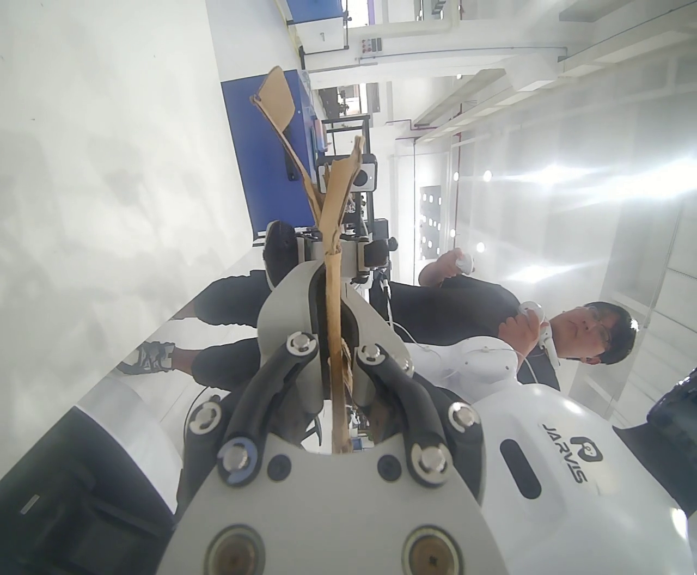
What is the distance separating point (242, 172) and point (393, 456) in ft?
2.62

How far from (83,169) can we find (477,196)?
752.2 centimetres

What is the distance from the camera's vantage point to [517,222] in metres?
5.42

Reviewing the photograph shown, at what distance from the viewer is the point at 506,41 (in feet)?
13.23

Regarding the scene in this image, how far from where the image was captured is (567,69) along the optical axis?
3.87 meters

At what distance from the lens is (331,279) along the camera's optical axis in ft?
0.38

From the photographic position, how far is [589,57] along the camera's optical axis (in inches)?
132.86

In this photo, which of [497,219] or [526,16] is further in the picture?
[497,219]

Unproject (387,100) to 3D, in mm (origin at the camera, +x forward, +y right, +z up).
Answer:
(6374, 1231, 4693)

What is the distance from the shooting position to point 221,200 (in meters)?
0.51

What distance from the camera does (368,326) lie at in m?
0.10

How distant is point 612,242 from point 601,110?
6.974 ft

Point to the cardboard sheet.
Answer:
[332, 202]

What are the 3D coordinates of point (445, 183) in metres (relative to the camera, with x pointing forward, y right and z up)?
(7.230, 3.001, 2.914)

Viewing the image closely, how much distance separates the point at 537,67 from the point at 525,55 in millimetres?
301

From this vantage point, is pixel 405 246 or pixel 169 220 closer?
pixel 169 220

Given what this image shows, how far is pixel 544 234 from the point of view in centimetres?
490.9
